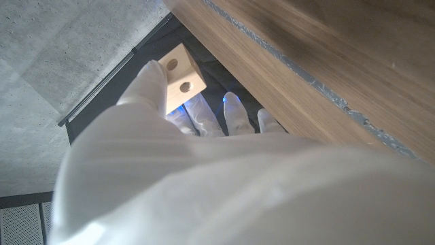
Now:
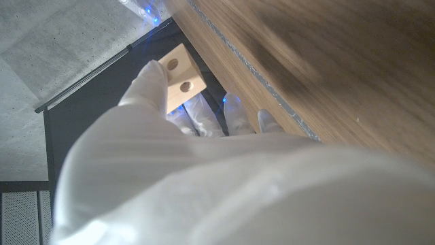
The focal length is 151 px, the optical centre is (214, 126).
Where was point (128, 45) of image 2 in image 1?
[133, 49]
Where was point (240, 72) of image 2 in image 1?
[249, 50]
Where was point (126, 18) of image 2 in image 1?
[127, 22]
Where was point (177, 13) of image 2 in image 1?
[177, 5]
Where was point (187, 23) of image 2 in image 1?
[187, 13]
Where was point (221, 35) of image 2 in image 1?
[225, 14]
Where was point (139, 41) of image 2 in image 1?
[142, 43]
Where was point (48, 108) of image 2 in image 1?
[69, 120]
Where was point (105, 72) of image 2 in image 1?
[115, 78]
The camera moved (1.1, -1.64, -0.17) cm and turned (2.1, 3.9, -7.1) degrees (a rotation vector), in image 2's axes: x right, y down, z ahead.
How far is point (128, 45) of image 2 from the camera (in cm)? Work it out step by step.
Same point in image 1: (133, 49)
Lens distortion: small, but non-square pixels can throw off triangulation
Depth by eye ≈ 82.2 cm
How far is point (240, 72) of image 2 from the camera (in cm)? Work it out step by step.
Same point in image 1: (249, 50)
Lens distortion: small, but non-square pixels can throw off triangulation
Depth by eye ≈ 31.5 cm
